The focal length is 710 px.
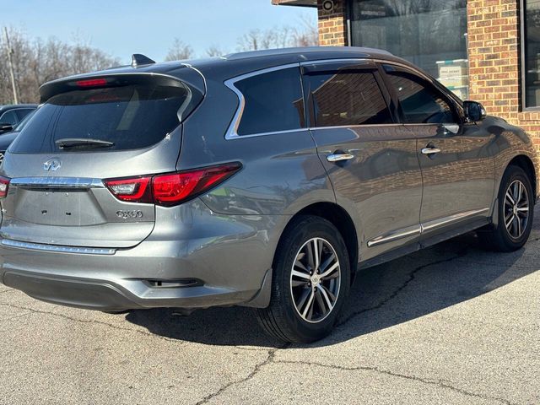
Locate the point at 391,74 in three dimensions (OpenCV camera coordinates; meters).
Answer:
(0.91, -0.96, 5.32)

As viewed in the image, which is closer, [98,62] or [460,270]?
[460,270]

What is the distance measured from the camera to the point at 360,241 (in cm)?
475

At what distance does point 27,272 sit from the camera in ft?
13.8

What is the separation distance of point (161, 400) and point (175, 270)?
2.25 ft

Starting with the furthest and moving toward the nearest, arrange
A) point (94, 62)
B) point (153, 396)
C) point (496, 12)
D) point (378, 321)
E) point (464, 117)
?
point (94, 62) → point (496, 12) → point (464, 117) → point (378, 321) → point (153, 396)

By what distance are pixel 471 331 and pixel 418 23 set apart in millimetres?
7893

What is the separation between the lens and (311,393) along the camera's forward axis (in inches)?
146

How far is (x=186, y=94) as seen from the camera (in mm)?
4020

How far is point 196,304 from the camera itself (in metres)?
3.91

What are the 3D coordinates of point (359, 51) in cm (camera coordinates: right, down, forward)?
(66, -111, 520)

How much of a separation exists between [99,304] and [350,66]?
94.8 inches

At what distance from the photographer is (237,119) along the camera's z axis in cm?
412

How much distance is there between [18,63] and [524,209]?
45990 mm

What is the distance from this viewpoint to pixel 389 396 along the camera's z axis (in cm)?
363

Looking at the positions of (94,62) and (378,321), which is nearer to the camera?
(378,321)

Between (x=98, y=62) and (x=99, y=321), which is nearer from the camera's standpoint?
(x=99, y=321)

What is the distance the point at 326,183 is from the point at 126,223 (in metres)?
1.29

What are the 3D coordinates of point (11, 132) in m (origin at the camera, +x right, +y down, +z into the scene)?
(-4.59, -1.25, 12.58)

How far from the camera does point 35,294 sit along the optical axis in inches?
168

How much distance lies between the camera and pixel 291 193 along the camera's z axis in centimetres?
417

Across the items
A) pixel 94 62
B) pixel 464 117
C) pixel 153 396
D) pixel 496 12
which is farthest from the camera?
pixel 94 62

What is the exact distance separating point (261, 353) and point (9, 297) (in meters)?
2.62
